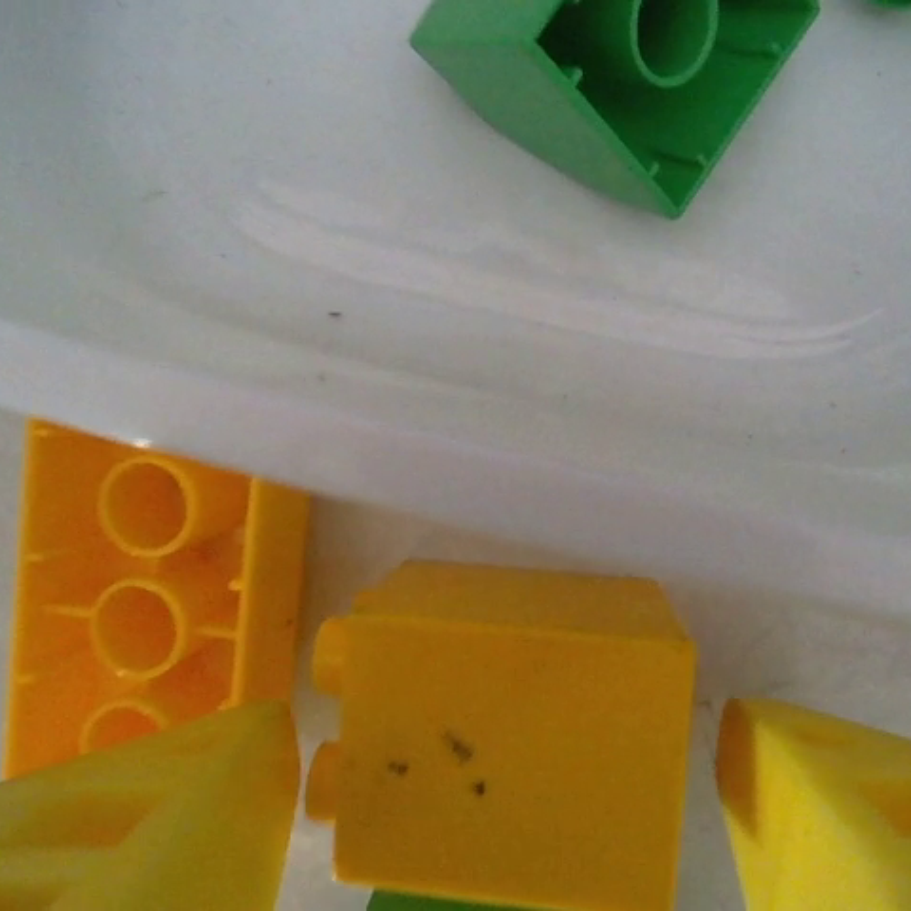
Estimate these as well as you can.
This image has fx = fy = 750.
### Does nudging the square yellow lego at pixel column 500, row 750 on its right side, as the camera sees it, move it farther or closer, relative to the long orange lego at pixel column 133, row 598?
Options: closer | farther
closer

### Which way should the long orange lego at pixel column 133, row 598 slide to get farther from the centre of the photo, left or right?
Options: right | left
left

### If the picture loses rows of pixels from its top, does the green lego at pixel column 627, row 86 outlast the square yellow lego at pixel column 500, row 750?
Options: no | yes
no

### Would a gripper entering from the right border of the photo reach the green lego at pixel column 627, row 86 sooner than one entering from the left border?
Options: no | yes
yes

